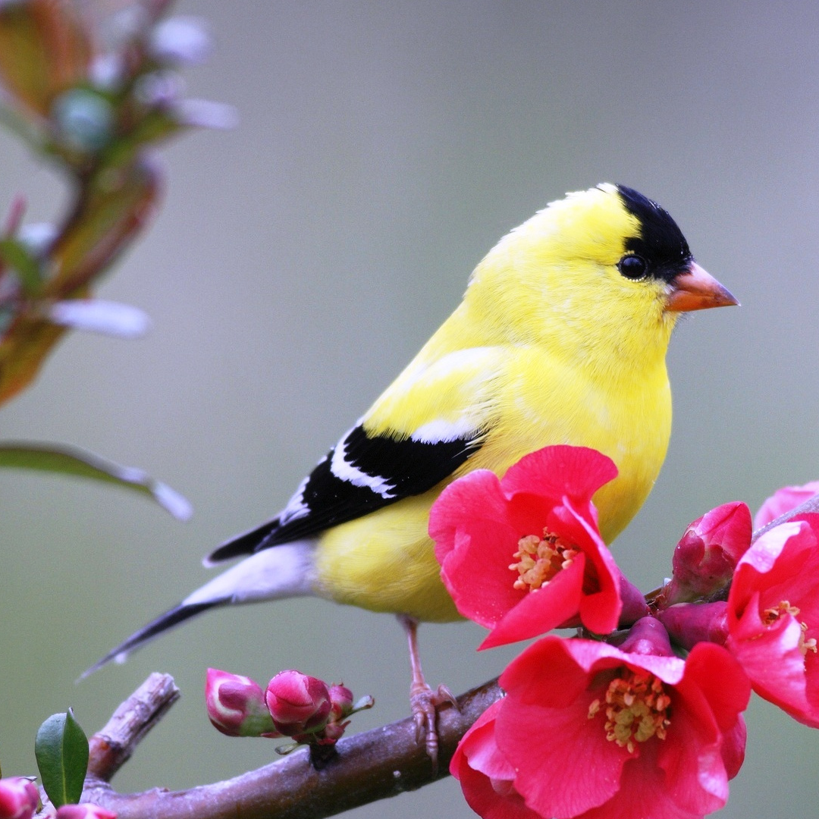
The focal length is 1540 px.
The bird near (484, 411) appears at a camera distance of 22.9 cm.
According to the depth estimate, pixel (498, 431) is 22.7 cm from the camera.
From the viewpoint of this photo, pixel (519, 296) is 24.6 cm away.
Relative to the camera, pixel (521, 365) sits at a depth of 23.4 cm.
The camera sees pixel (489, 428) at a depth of 22.7 cm.
